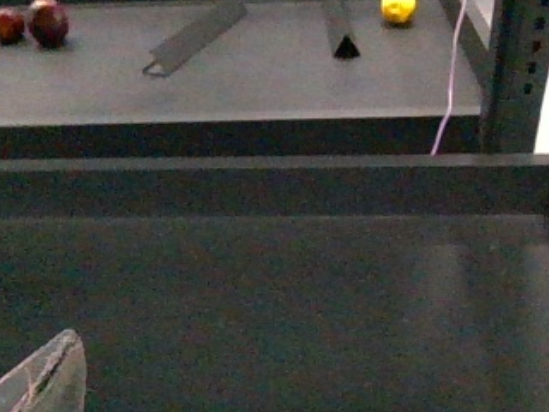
1. Could you estimate how far point (x=450, y=359) is from the camera?
62.1cm
2. Taking 130cm as the threshold, is point (x=465, y=148) beyond it from the camera? True or false?
False
3. Give me the range from the camera to point (x=74, y=299).
72.2cm
4. Guess how far point (x=338, y=409) is from the lens.
58.1cm
5. what is distance of point (x=542, y=289) to the camera
69.4cm
6. closer to camera: point (x=158, y=64) or point (x=380, y=246)?
Point (x=380, y=246)
7. Estimate the true distance between point (x=74, y=299) and point (x=158, y=64).
59.2cm
